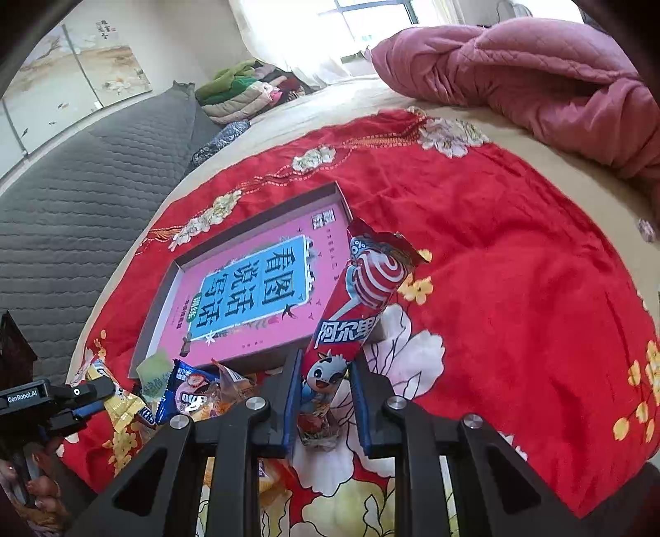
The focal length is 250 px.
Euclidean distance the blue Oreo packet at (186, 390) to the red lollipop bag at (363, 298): 16.9 cm
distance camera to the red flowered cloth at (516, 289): 15.9 cm
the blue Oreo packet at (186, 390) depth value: 17.4 cm
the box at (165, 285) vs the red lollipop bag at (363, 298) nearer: the red lollipop bag
